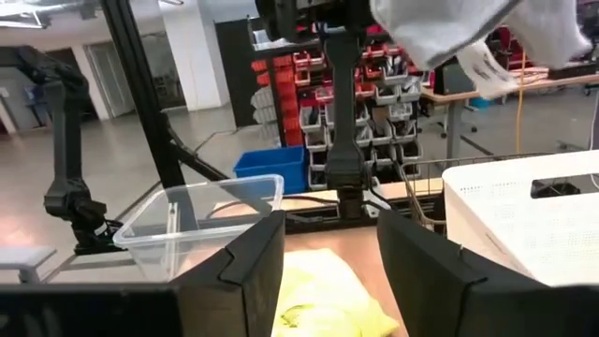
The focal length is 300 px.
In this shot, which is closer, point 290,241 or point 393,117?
point 290,241

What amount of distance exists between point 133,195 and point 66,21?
3245 mm

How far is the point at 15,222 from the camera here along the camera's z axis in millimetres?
2839

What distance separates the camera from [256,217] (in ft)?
2.06

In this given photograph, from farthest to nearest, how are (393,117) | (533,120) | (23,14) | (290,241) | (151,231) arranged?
(23,14)
(533,120)
(393,117)
(290,241)
(151,231)

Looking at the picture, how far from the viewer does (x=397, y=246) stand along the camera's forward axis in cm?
8.6

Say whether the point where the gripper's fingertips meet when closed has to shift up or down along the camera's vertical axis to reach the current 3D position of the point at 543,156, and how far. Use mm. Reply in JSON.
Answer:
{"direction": "up", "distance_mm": 34}

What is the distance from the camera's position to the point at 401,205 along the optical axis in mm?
670

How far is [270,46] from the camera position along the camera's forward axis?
2.55 m

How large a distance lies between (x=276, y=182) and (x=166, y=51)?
5236mm

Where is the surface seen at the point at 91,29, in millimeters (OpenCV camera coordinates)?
(-3150, -2120, 4491)

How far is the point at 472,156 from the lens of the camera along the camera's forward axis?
2.80 meters

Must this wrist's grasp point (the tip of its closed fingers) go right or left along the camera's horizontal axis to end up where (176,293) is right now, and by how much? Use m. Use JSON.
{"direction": "left", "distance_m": 0.025}

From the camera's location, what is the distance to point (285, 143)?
9.031 feet

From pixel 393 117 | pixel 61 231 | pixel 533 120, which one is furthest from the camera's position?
pixel 533 120

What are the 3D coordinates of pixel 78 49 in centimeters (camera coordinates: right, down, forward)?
(-341.1, -186.0, 457.7)

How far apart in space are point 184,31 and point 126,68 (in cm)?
497.5

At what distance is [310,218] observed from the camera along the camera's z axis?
66.9cm

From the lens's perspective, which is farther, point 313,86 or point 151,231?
point 313,86

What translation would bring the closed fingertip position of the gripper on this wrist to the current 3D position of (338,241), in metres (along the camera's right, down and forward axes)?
(0.065, 0.124, 0.506)

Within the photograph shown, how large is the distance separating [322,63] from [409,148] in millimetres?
913

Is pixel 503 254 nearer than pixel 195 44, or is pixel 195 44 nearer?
pixel 503 254

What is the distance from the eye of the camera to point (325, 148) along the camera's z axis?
2.31 meters

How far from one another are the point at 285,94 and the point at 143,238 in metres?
2.22

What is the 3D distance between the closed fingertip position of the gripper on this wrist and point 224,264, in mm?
51

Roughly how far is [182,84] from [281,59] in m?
3.28

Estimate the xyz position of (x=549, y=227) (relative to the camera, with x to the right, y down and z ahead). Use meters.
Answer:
(0.302, 0.068, 0.363)
